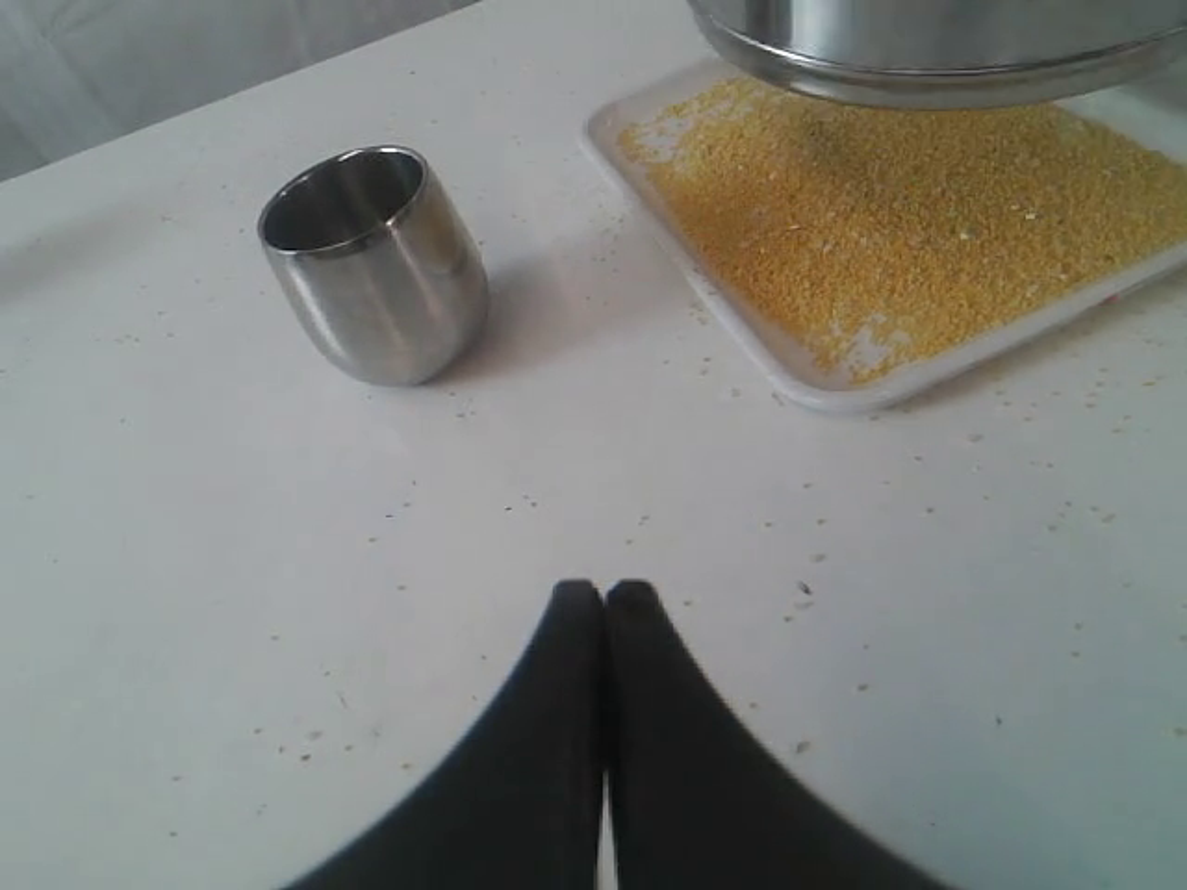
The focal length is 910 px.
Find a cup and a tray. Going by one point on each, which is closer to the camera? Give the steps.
Cup: at (368, 245), depth ≈ 31.7 cm
Tray: at (1152, 125), depth ≈ 36.3 cm
Compare the depths: 31.7 < 36.3
Closer to the camera: cup
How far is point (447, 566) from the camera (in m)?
0.302
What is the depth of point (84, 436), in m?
0.408
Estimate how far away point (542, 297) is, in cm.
39.1
